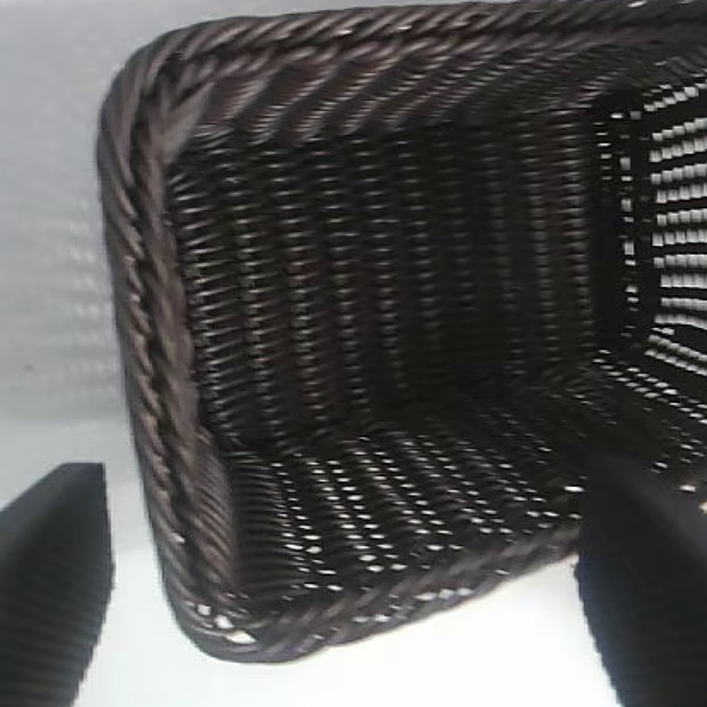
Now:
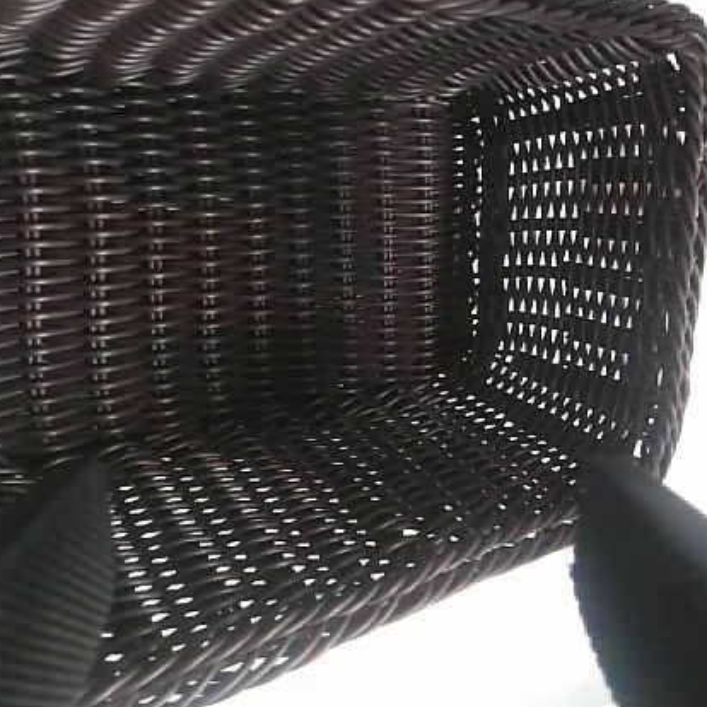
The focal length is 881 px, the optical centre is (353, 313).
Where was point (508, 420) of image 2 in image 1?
[668, 388]
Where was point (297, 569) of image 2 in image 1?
[476, 521]
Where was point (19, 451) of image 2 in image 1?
[252, 437]
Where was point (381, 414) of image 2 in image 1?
[547, 389]
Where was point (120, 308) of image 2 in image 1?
[316, 320]
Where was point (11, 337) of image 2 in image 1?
[238, 350]
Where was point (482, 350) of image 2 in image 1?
[640, 325]
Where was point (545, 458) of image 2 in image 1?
[704, 419]
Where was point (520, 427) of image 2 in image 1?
[680, 393]
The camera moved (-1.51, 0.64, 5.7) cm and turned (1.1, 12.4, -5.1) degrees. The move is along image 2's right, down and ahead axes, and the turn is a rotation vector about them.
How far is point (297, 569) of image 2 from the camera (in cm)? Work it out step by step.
In image 1: (476, 521)
Lens distortion: small
With the camera's turn undone = (476, 521) rotated by (-1.1, -12.4, 5.1) degrees = (265, 540)
Parallax in x = 265 - 297 = -32 px
Pixels from centre = 265 - 353 = -88 px
Depth = (focal length × move right - pixels from centre × move ahead) / parallax = (881 × (-1.51) - (-88) × 5.7) / (-32) = (-1330.31 - (-501.6)) / (-32) = -828.71 / (-32) = 25.9 cm
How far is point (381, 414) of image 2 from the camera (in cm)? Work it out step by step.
In image 1: (547, 389)
Lens distortion: small
With the camera's turn undone = (547, 389) rotated by (-1.1, -12.4, 5.1) degrees = (346, 412)
Parallax in x = 346 - 381 = -35 px
Pixels from centre = 346 - 353 = -7 px
Depth = (focal length × move right - pixels from centre × move ahead) / parallax = (881 × (-1.51) - (-7) × 5.7) / (-35) = (-1330.31 - (-39.9)) / (-35) = -1290.41 / (-35) = 36.9 cm
